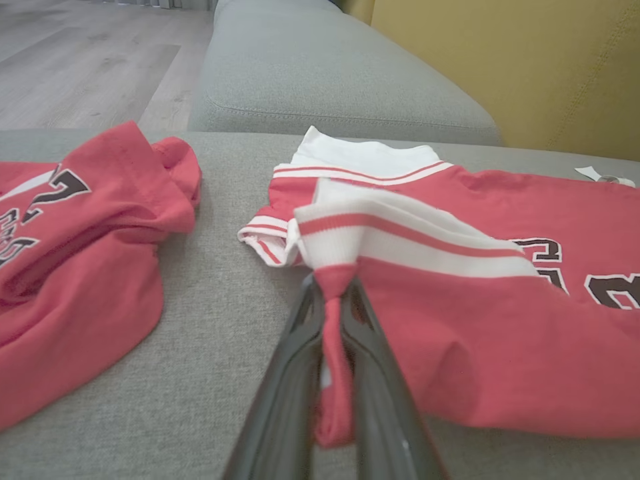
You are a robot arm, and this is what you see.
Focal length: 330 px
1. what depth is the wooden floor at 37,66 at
57.5 in
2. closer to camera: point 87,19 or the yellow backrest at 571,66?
the yellow backrest at 571,66
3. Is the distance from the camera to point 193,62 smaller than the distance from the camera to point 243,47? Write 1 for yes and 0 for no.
0
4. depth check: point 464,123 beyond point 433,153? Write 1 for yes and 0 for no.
1
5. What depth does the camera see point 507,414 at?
4.5 in
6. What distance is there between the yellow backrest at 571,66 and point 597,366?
23.6 in
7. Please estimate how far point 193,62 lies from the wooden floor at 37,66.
26.8 in
